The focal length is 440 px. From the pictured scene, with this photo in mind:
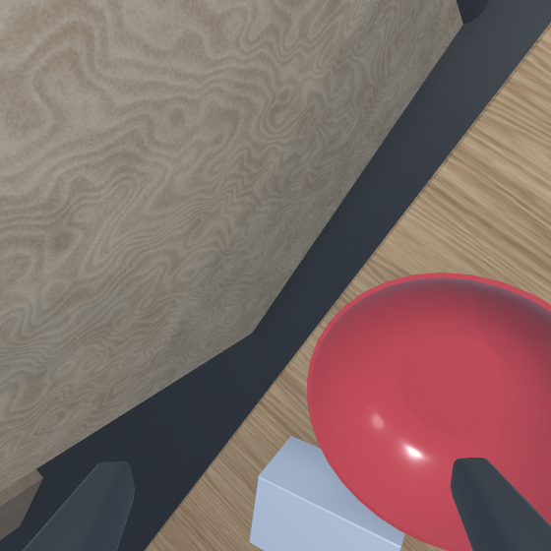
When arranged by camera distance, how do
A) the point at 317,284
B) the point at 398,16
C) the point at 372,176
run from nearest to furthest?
the point at 398,16, the point at 372,176, the point at 317,284

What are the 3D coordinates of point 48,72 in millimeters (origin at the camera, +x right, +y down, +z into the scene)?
(-129, -116, 251)

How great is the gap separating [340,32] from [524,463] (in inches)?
17.37

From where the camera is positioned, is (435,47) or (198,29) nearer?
(198,29)

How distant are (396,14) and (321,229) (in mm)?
499

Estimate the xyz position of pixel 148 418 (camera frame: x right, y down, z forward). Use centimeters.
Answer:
(-40.9, 46.0, 141.3)

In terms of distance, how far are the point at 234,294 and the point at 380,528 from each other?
55.6 centimetres

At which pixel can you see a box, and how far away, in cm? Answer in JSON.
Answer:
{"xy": [313, 508], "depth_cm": 30.7}

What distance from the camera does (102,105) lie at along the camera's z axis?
11.66 inches

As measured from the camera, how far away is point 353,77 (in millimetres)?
582

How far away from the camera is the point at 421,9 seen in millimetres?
608

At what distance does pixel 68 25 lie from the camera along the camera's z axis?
24.2cm

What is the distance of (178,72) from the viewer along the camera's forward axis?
0.330m

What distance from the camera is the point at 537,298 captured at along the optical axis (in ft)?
0.733

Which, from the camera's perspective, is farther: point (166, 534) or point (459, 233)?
point (166, 534)

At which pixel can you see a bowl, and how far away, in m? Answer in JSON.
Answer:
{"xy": [434, 397], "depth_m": 0.307}

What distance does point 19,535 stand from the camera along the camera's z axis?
1963 mm

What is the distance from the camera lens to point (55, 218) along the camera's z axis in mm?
332

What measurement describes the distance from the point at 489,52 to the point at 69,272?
80.4 centimetres
